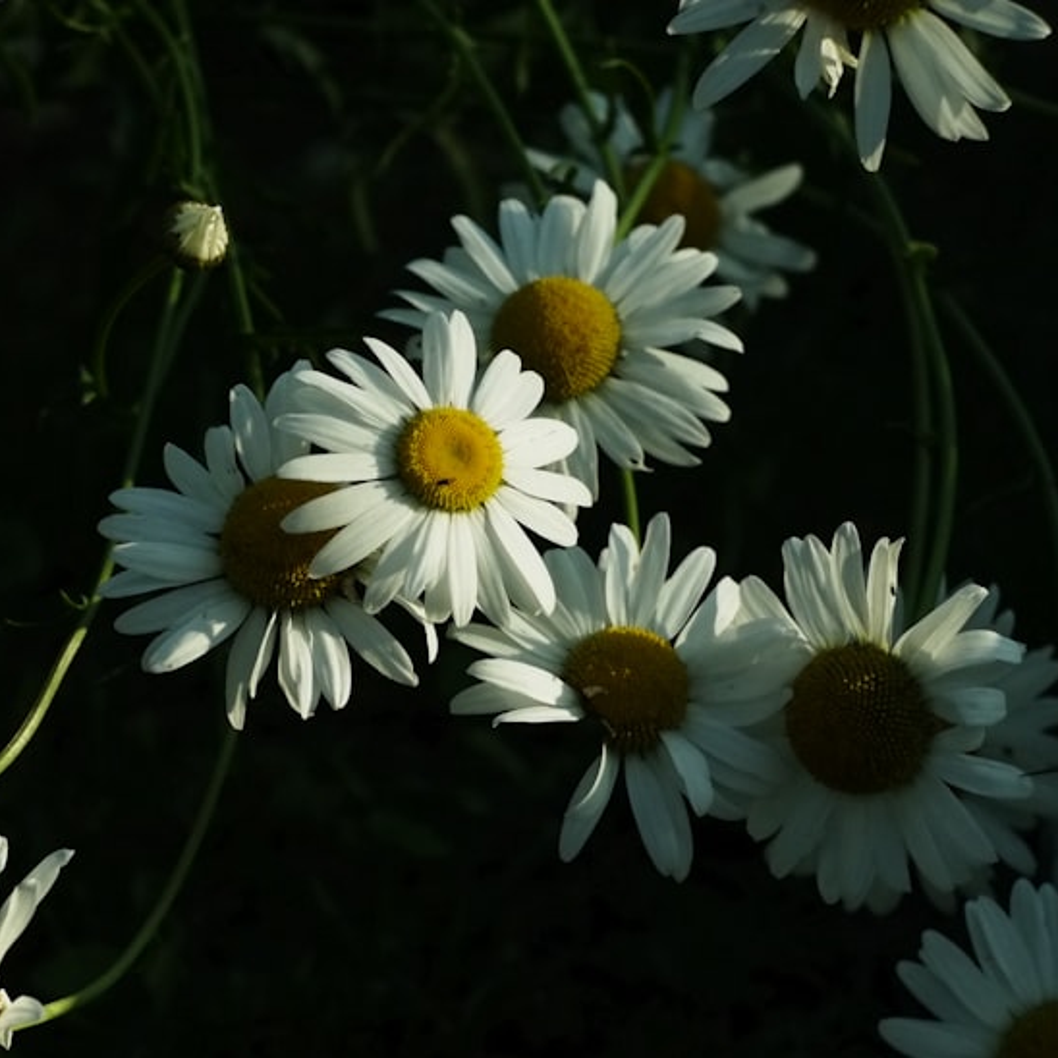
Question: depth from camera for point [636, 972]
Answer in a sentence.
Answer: Point [636, 972] sits 22.6in from the camera.

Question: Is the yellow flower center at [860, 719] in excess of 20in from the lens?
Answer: nope

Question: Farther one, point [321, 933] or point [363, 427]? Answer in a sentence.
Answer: Measured from the camera, the farther of point [321, 933] and point [363, 427] is point [321, 933].

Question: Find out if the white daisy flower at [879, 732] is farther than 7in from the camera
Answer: yep

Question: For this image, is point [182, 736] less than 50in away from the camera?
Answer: yep

